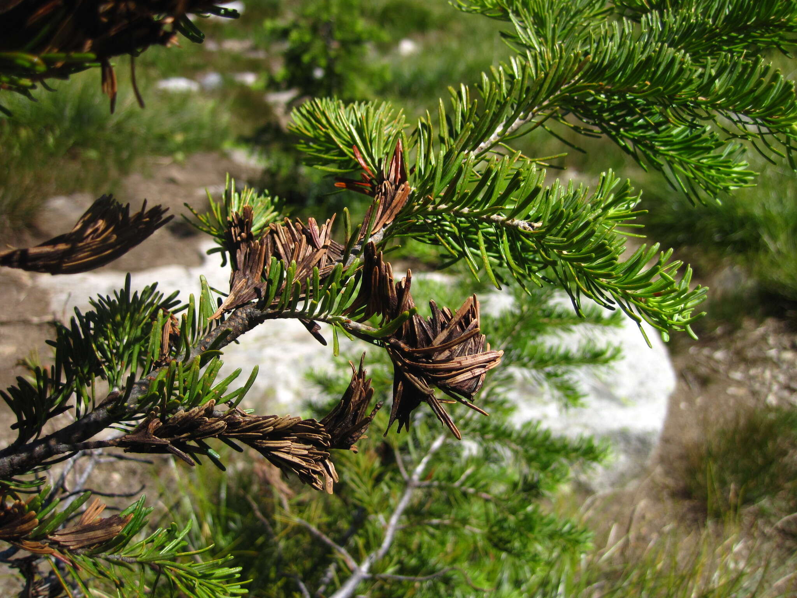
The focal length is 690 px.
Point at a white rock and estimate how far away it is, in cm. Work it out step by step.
Location: (295, 352)
Endpoints: (41, 285), (663, 414)
Size in pixels = sqrt((663 - 41)^2 + (414 - 285)^2) = 635 px
True size ≈ 80.0 cm
Depth = focal length * true size / size in pixels = 690 * 80.0 / 635 = 86.9 cm
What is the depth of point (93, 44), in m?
0.21
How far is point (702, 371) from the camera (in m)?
1.09
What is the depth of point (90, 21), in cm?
20.6
